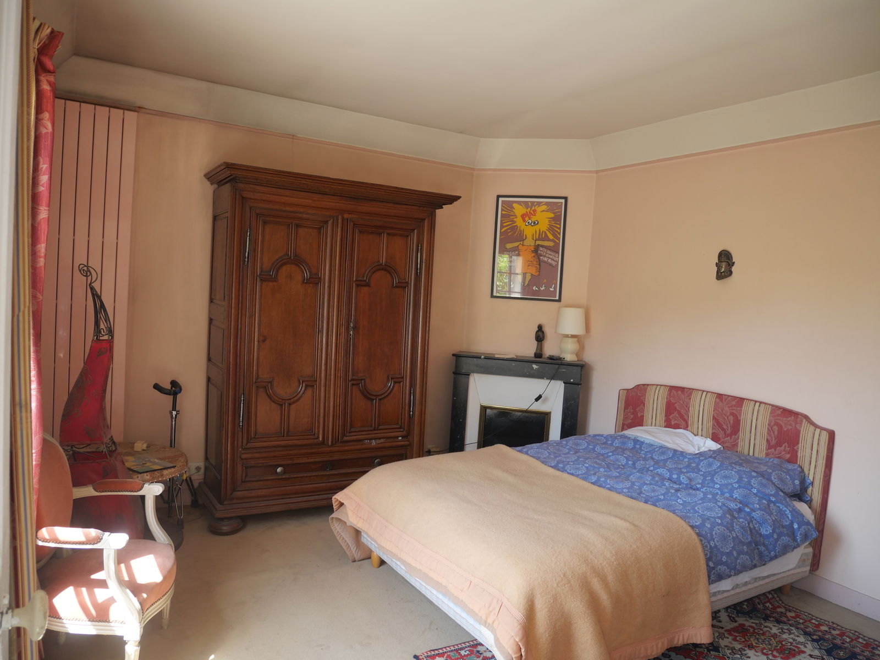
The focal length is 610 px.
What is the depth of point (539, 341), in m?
4.707
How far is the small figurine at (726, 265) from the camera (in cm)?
378.5
